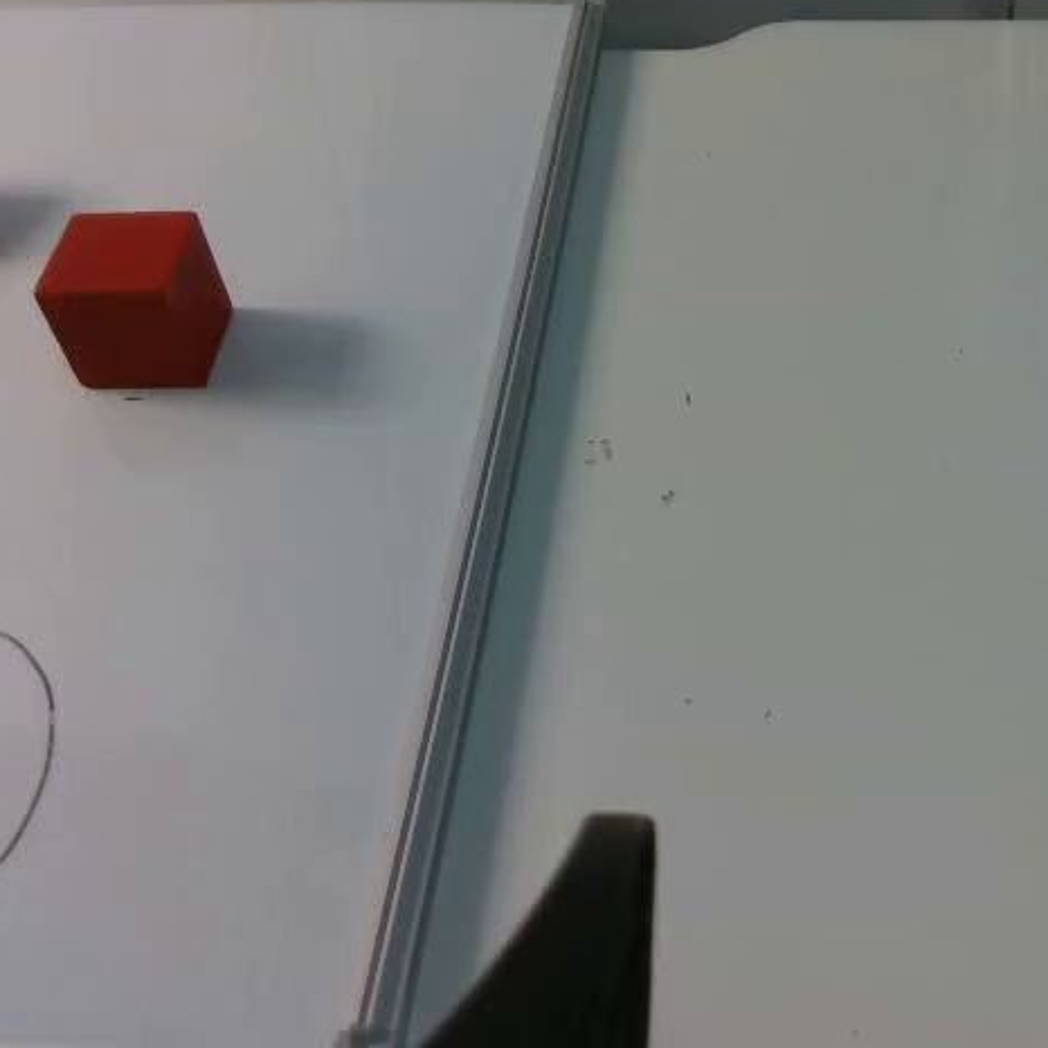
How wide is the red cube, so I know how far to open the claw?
The red cube: about 2.9 inches.
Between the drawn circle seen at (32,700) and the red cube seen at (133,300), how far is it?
approx 6.0 inches
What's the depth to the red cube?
Roughly 20.2 inches.
